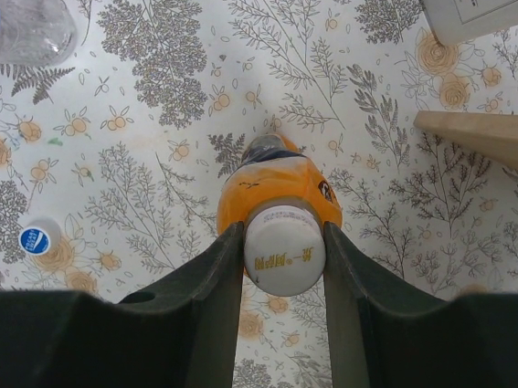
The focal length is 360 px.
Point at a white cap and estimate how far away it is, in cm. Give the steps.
Position in the image: (284, 243)
Endpoints: (285, 205), (285, 296)
Apparent size = 296 - 205 = 91 px
Real size ≈ 3.4 cm
Depth = focal length × real size / apparent size = 360 × 3.4 / 91 = 13.5 cm
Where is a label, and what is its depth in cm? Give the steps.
Position in the image: (35, 241)
Endpoints: (20, 241), (48, 241)
Apparent size = 48 - 20 = 28 px
Real size ≈ 2.5 cm
Depth = focal length × real size / apparent size = 360 × 2.5 / 28 = 32.1 cm
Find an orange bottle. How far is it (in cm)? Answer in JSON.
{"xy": [282, 198], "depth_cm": 15.0}
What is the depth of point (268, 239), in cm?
12.9
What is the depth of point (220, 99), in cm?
32.4
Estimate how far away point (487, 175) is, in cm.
35.6
